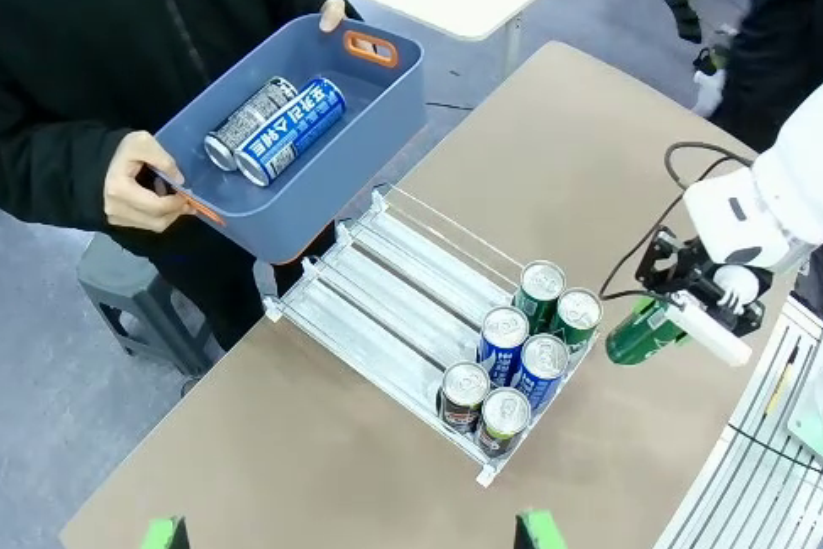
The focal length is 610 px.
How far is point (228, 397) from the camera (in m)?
0.799
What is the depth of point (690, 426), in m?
0.708
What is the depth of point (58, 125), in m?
0.605
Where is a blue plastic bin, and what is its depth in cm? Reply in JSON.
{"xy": [274, 222], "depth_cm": 57.8}
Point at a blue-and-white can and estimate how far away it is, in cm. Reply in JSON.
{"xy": [504, 337], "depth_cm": 63.9}
